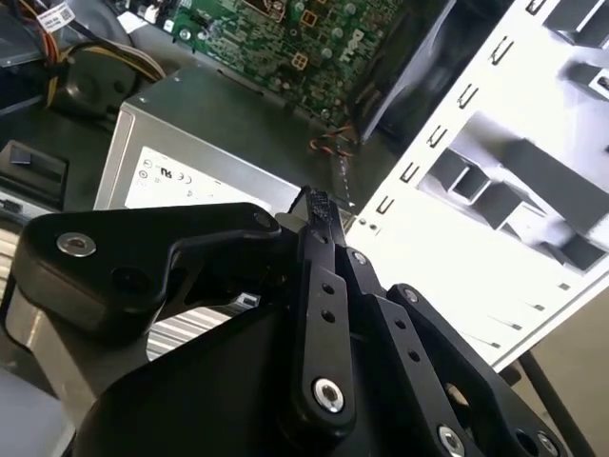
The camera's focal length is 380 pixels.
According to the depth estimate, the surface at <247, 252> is 0.105 meters from the camera.
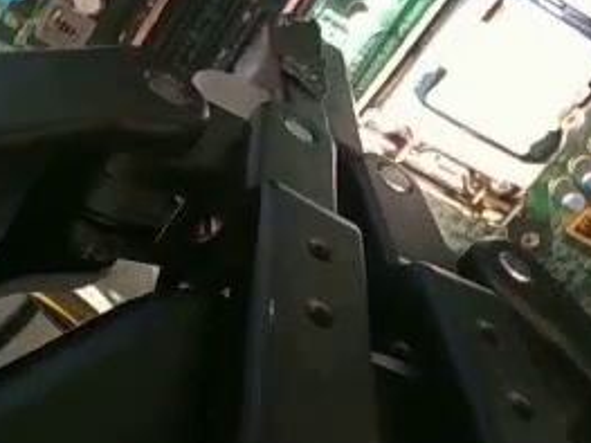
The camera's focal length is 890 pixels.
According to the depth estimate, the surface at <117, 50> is 0.116 meters from the camera.
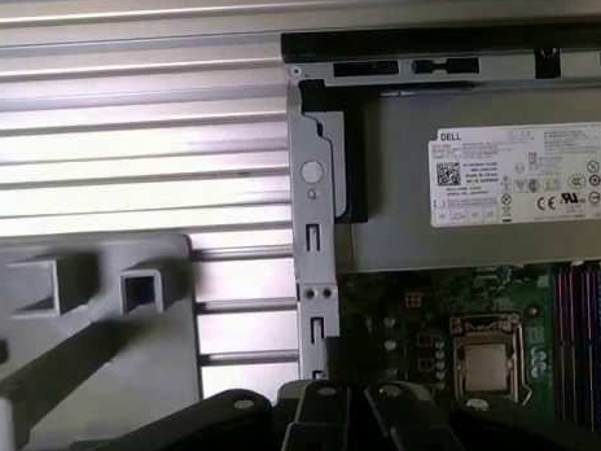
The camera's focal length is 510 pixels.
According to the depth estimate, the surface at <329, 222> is 0.208 meters from the camera.
